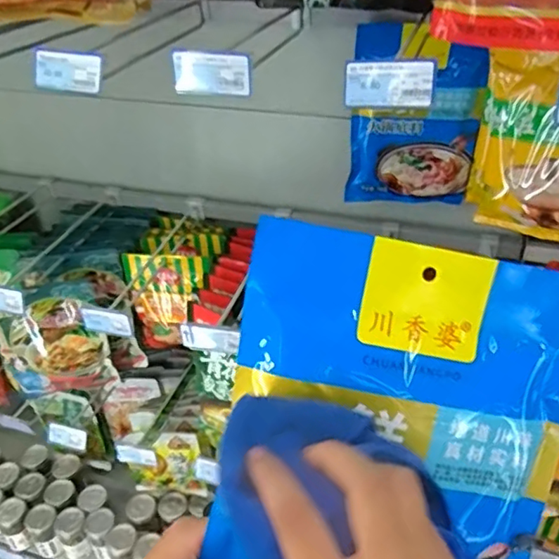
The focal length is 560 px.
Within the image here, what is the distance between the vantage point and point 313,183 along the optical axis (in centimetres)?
109.0

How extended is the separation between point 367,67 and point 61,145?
0.903 m

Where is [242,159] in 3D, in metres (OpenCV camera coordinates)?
(-0.072, -0.235, 1.109)

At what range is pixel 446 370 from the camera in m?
0.304

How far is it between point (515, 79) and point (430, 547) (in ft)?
2.204

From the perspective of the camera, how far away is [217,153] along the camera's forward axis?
3.688 feet

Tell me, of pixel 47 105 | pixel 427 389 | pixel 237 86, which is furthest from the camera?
pixel 47 105

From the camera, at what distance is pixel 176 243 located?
1.018 meters

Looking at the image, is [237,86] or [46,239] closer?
[237,86]

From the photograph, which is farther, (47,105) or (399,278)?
(47,105)

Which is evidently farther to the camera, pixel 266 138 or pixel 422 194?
pixel 266 138

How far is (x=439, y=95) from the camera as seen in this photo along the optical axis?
830mm

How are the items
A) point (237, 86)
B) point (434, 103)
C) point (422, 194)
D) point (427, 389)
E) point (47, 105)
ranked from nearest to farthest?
point (427, 389), point (237, 86), point (434, 103), point (422, 194), point (47, 105)

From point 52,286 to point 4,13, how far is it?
0.437 metres

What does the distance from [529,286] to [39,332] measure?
2.911 feet

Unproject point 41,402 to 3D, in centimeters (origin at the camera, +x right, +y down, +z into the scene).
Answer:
(-51.2, 26.5, 121.0)

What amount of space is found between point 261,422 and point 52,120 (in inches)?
42.82

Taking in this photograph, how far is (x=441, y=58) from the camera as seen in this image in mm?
796

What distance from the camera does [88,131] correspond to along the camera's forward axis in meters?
1.190

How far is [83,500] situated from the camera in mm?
1269

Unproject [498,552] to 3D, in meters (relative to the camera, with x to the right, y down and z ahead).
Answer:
(0.122, 0.152, 0.312)

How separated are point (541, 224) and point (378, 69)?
0.401 m

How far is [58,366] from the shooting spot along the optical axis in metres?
1.033
